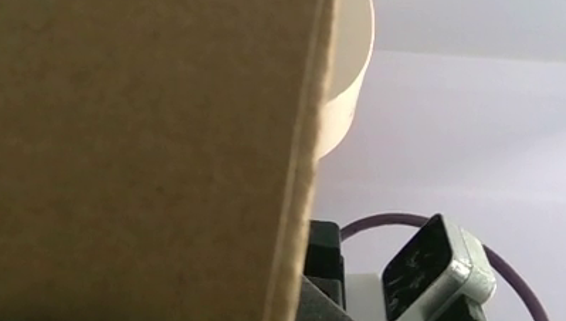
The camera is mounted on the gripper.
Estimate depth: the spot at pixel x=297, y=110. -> Roughly 64mm.
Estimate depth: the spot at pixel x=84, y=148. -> Roughly 61mm.
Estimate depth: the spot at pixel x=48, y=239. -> Roughly 59mm.
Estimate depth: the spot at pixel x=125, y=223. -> Roughly 60mm.
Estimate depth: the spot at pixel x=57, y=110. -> Roughly 62mm.
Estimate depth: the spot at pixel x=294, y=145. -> Roughly 64mm.
